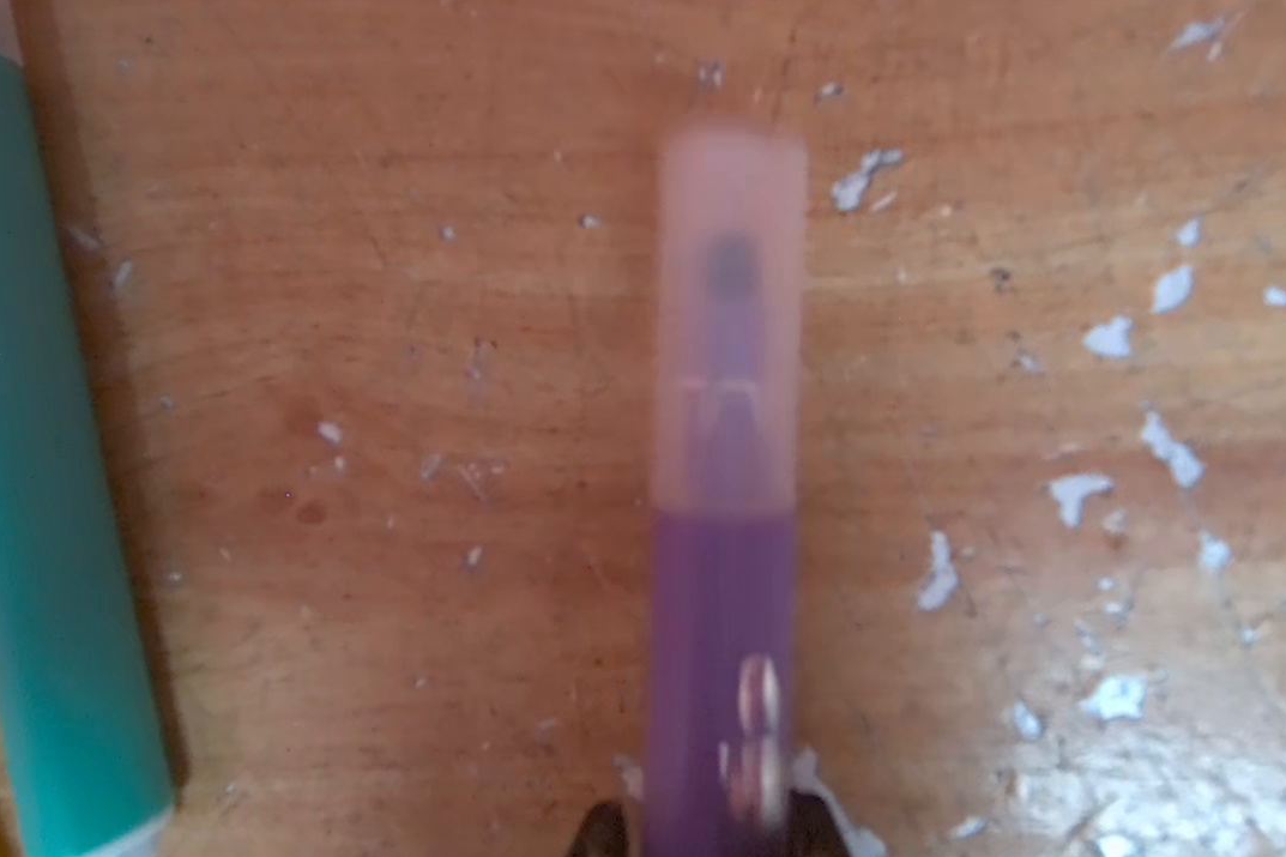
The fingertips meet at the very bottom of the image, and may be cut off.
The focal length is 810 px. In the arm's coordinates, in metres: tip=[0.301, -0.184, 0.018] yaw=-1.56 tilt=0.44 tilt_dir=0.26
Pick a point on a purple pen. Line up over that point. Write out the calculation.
Purple pen: pixel (720, 688)
Spot straight below the gripper: (682, 850)
Error right in the image: about 0.005 m
Error up in the image: about 0.020 m
Image right, in the arm's axes = (cos(yaw), sin(yaw)) = (cos(-1.56), sin(-1.56)) = (0.011, -1.000)
Image up, in the arm's axes = (-sin(yaw), cos(yaw)) = (1.000, 0.011)
Move = error right * image right + error up * image up = 0.005 * (0.011, -1.000) + 0.020 * (1.000, 0.011) = (0.020, -0.005) m
Target = tip + move = (0.301, -0.184) + (0.020, -0.005) = (0.321, -0.189) m
Length of the move = sqrt(0.020^2 + (-0.005)^2) = 0.021 m
Lined up to begin with (within 0.02 m)? 0.021 >= 0.02, so no
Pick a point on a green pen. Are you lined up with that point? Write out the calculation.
Green pen: pixel (17, 439)
Spot straight below the gripper: (682, 850)
Error right in the image: about -0.081 m
Error up in the image: about 0.045 m
Image right, in the arm's axes = (cos(yaw), sin(yaw)) = (cos(-1.56), sin(-1.56)) = (0.011, -1.000)
Image up, in the arm's axes = (-sin(yaw), cos(yaw)) = (1.000, 0.011)
Move = error right * image right + error up * image up = -0.081 * (0.011, -1.000) + 0.045 * (1.000, 0.011) = (0.044, 0.081) m
Target = tip + move = (0.301, -0.184) + (0.044, 0.081) = (0.345, -0.103) m
Length of the move = sqrt(0.044^2 + 0.081^2) = 0.092 m
Lined up (within 0.02 m)? 0.092 >= 0.02, so no
